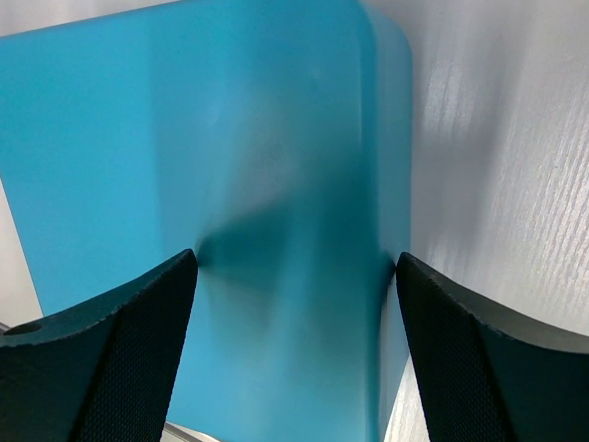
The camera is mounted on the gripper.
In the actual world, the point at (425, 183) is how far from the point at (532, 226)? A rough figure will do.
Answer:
5 centimeters
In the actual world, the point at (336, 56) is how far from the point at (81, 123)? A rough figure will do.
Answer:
11 centimeters
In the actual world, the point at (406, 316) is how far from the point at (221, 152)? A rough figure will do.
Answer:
9 centimeters
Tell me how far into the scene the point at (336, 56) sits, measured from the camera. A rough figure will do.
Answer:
11 centimeters
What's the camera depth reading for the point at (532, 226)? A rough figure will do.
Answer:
16 centimeters
